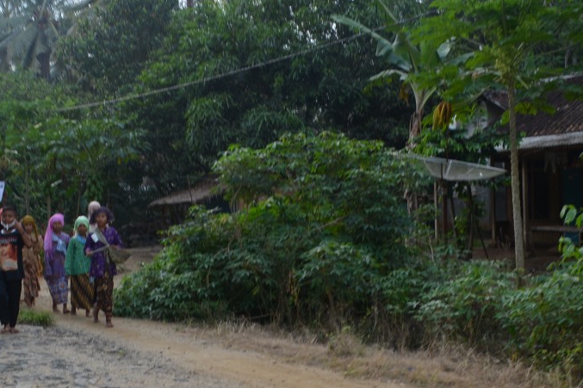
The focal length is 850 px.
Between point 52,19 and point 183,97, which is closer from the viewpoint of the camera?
point 183,97

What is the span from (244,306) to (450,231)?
6.25 m

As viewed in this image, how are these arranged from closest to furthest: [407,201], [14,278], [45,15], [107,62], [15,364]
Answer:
1. [15,364]
2. [14,278]
3. [407,201]
4. [107,62]
5. [45,15]

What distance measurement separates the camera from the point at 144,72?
24519 millimetres

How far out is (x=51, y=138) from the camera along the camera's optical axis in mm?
20879

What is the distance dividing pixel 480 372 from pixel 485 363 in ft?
1.00

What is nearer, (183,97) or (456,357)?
(456,357)

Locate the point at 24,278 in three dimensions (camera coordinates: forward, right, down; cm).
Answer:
(1218, -386, 122)

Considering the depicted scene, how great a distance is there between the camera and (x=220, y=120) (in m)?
21.7

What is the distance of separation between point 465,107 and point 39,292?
7.18 meters

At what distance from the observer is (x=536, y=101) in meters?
11.4

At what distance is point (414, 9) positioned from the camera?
2054 cm

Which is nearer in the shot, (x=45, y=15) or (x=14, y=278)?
(x=14, y=278)

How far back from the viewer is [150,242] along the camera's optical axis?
27754 millimetres

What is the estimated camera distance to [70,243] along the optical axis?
1093cm

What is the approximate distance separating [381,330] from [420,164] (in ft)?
9.00

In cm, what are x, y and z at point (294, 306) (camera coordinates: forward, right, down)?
(1104, 4, 145)

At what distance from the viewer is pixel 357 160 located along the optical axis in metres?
11.3

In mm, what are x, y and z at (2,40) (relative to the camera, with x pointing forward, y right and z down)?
(47162, -16320, -8650)

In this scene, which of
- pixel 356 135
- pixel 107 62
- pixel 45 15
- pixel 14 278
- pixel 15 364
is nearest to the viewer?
pixel 15 364

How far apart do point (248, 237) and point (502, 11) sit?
4304 mm

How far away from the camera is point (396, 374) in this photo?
25.4ft

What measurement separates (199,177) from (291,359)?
17.4 meters
